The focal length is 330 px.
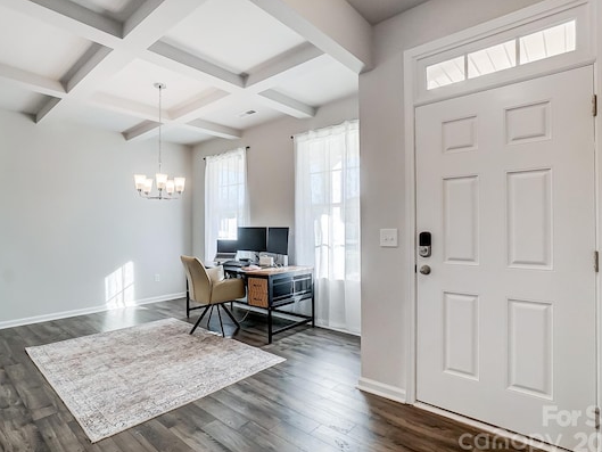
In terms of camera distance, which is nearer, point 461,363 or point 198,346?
point 461,363

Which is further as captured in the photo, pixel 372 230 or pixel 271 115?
pixel 271 115

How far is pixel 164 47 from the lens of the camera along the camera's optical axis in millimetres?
2778

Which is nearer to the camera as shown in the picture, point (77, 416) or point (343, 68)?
point (77, 416)

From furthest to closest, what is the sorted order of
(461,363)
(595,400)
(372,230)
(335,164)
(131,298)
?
(131,298) > (335,164) > (372,230) > (461,363) > (595,400)

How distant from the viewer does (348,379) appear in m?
2.68

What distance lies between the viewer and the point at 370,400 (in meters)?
2.35

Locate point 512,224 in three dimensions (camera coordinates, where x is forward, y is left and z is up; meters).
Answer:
(1.95, -1.23, 0.00)

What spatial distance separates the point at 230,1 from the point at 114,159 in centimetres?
389

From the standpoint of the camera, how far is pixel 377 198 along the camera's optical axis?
2.47 m

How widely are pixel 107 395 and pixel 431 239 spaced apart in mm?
2607

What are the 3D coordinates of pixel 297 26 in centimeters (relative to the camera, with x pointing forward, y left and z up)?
(205, 2, 122)

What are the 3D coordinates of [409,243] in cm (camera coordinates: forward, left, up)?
(231, -75, -12)

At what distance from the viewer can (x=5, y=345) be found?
11.6 feet

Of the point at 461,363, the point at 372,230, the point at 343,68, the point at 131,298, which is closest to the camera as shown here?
the point at 461,363

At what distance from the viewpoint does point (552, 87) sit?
183cm

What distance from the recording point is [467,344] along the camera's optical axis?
2089 mm

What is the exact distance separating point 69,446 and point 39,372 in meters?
1.37

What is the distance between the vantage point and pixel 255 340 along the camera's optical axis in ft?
12.0

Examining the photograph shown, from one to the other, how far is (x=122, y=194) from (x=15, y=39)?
2.86 metres

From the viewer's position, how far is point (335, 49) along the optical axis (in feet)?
7.43

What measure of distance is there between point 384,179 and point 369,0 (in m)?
1.19

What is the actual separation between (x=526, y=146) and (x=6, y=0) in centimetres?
327
